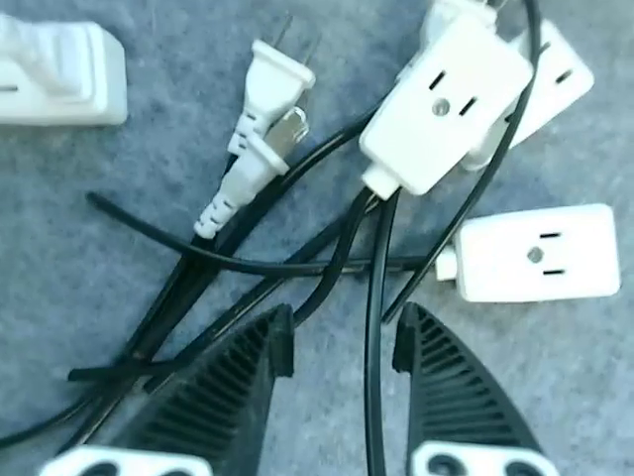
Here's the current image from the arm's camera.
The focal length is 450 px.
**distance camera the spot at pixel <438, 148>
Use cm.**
13.4 cm

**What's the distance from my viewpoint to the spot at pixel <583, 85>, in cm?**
14.9 cm

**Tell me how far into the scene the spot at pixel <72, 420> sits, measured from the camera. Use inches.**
6.1 in

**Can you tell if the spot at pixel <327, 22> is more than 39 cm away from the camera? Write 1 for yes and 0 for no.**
0

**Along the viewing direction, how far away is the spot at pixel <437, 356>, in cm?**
10.4 cm

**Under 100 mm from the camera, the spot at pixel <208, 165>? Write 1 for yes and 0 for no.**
0

